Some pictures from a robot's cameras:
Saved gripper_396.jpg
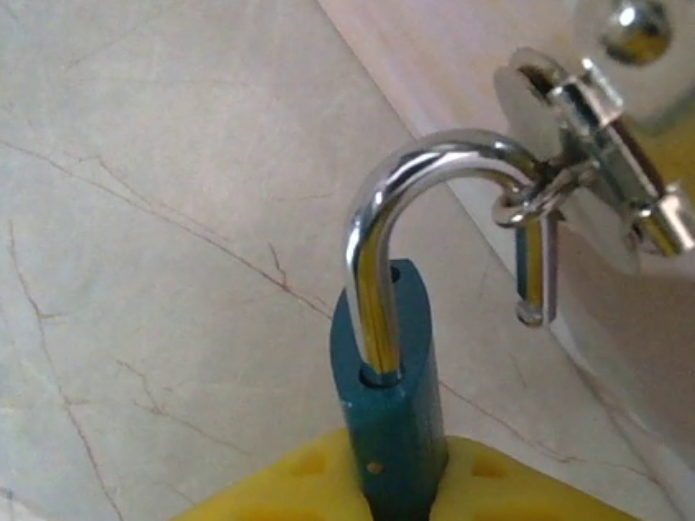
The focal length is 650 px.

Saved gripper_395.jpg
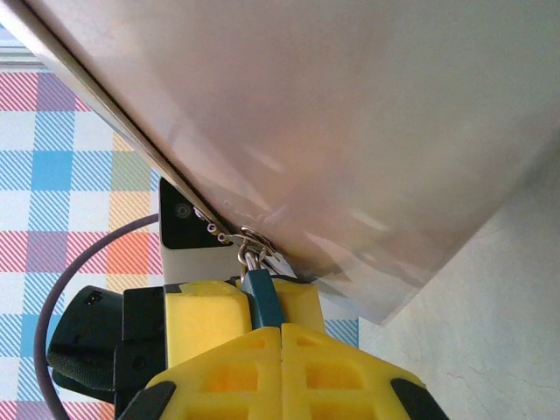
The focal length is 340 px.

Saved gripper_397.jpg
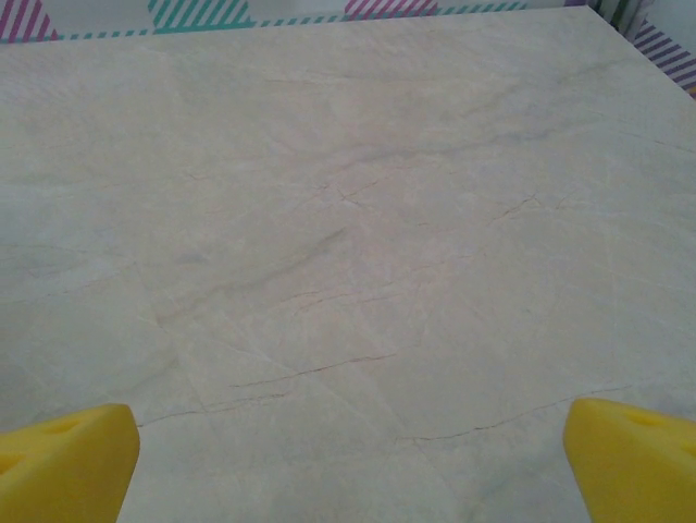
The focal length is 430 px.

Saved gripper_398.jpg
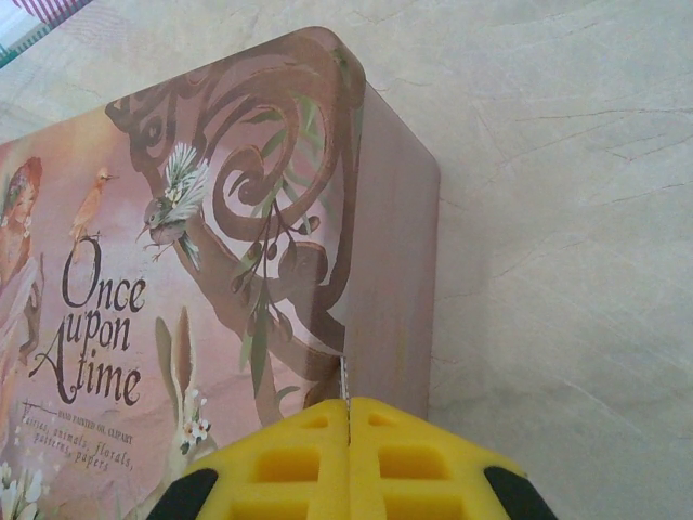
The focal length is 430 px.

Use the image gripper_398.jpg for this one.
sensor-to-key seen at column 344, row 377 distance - 10.2 centimeters
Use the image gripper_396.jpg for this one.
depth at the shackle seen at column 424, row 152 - 5.8 centimeters
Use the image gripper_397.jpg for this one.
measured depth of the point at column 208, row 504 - 13.8 centimeters
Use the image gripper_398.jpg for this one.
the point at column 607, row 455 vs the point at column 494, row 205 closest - the point at column 607, row 455
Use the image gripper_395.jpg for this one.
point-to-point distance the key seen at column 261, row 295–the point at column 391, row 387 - 5.3 centimeters
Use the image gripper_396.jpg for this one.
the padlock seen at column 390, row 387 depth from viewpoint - 6.9 centimeters
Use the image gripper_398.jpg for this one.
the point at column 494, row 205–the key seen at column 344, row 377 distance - 10.1 centimeters
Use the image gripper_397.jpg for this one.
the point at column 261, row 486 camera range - 14.1 centimeters
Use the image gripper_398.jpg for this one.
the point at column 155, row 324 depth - 12.1 centimeters
